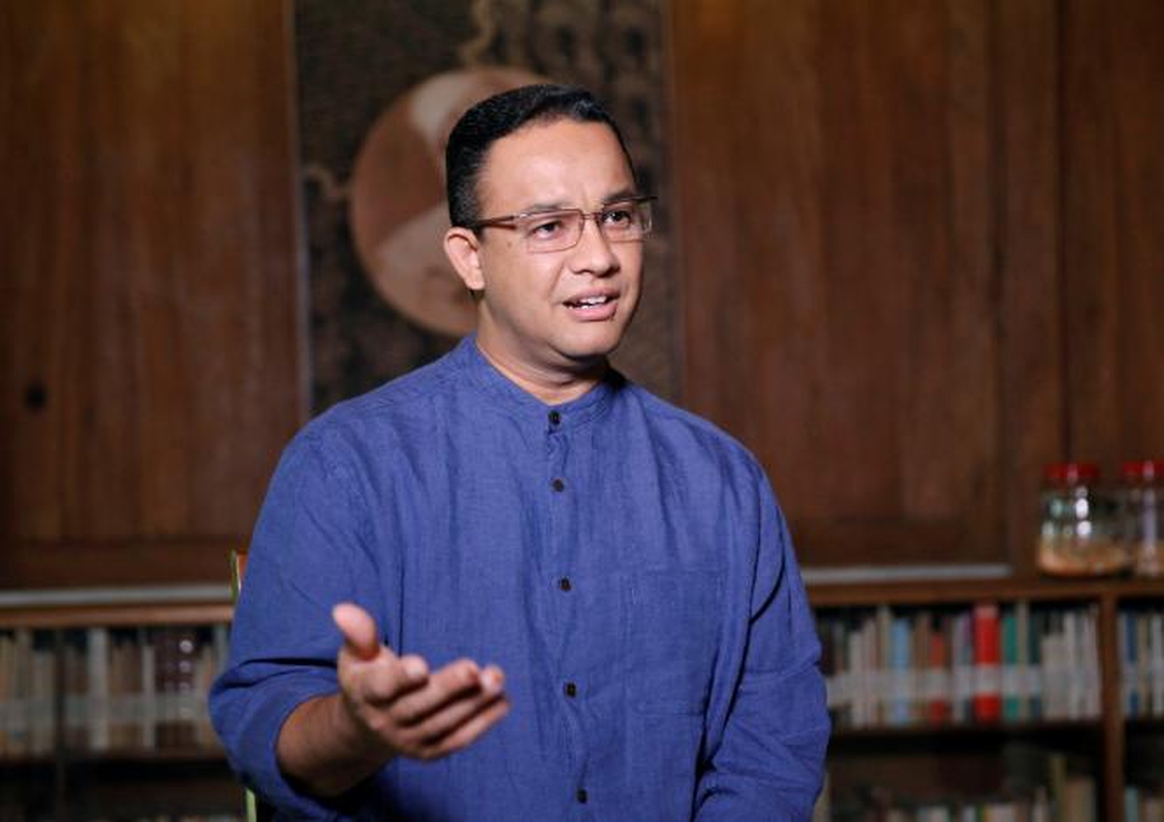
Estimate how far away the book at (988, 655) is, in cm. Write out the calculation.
Edges: (987, 603), (987, 721)
Real span ≈ 27.8 cm
Span in the image = 721 - 603 = 118 px
Focal length ≈ 1480 px
Distance = focal length * real span / span in the image = 1480 * 27.8 / 118 = 348.7 cm
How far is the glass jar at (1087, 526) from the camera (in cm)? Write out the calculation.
Edges: (1081, 462), (1081, 576)
Real span ≈ 27.9 cm
Span in the image = 576 - 462 = 114 px
Distance = focal length * real span / span in the image = 1480 * 27.9 / 114 = 362.2 cm
